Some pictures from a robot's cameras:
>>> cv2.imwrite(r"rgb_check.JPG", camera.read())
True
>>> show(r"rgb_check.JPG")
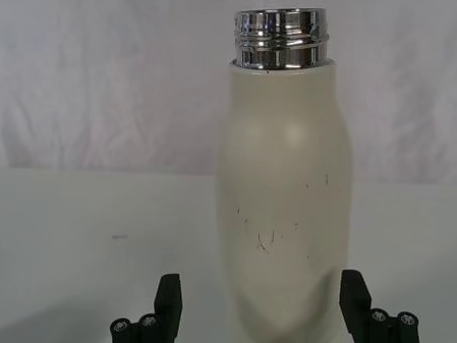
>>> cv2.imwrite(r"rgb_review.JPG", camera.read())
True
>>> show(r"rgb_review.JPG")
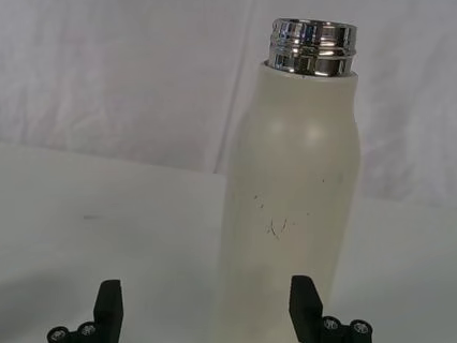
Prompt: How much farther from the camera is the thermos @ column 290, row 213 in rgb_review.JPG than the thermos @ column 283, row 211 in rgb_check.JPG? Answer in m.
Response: 0.036 m.

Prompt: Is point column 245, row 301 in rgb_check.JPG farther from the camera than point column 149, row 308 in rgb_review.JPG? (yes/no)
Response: No.

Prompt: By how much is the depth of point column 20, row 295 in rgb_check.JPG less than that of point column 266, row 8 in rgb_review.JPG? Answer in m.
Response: 0.200 m.

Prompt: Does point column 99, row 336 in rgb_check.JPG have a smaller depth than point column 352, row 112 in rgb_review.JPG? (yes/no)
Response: No.

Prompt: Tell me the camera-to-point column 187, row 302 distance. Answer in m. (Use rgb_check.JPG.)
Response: 0.333 m.

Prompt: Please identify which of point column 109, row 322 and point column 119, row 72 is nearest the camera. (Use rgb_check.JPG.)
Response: Point column 109, row 322.

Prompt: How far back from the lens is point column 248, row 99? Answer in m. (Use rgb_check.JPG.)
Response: 0.175 m.

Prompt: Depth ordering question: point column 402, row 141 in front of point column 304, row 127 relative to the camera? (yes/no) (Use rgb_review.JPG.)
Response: No.

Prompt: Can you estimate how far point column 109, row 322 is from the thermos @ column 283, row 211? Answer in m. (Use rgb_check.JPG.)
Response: 0.208 m.

